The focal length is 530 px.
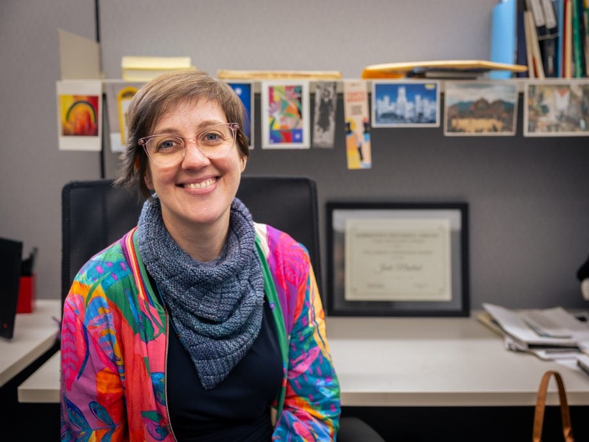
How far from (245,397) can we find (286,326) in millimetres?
133

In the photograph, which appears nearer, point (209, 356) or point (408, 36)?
point (209, 356)

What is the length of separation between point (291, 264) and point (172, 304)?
215 mm

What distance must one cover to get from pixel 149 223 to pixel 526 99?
35.8 inches

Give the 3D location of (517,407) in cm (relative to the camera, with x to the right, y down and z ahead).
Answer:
(66, 55, 154)

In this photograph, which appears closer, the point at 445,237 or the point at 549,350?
the point at 549,350

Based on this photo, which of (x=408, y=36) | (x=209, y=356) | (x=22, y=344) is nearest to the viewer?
(x=209, y=356)

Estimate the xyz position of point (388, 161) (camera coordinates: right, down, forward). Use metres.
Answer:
(0.26, -0.17, 1.47)

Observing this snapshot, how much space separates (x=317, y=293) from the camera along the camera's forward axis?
3.15 feet

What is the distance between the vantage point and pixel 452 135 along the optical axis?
1258mm

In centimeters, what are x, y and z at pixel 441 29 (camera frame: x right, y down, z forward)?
(40, -51, 141)

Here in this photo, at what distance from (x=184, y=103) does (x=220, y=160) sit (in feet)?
0.32

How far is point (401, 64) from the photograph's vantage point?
3.89 feet

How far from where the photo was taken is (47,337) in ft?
3.96

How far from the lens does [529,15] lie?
4.00 feet

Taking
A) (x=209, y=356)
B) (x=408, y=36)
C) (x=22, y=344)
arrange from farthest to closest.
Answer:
1. (x=408, y=36)
2. (x=22, y=344)
3. (x=209, y=356)

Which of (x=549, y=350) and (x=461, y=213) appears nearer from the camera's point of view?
(x=549, y=350)

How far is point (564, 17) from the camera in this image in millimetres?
1210

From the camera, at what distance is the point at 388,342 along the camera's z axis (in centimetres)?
127

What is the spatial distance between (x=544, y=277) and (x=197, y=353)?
1.10 meters

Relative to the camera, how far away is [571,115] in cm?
123

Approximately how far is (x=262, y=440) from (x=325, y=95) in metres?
0.77

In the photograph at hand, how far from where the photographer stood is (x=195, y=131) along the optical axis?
80cm
